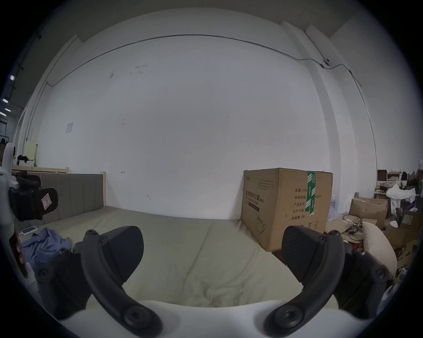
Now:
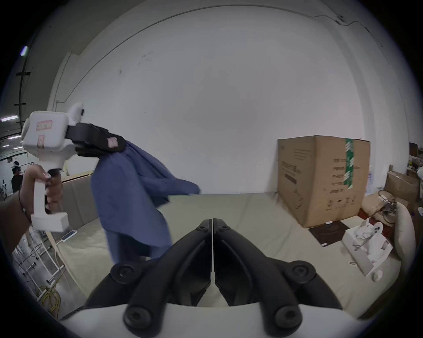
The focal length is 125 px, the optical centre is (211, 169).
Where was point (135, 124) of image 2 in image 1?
[111, 133]
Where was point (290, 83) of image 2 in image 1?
[263, 119]
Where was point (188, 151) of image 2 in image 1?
[157, 171]
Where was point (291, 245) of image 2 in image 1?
[255, 267]
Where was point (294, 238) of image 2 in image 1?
[257, 260]
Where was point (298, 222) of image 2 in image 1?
[261, 246]
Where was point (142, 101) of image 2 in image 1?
[123, 112]
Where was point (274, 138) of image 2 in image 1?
[241, 169]
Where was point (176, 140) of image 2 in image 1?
[147, 158]
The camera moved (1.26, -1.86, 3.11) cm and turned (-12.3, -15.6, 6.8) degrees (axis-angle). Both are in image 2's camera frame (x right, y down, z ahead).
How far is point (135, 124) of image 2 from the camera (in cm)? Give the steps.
Same point in image 1: (111, 133)
Lens distortion: too large to triangulate
Depth ≈ 126.0 cm
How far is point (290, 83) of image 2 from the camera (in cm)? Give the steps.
Same point in image 1: (263, 119)
Lens distortion: too large to triangulate
Depth ≈ 88.0 cm
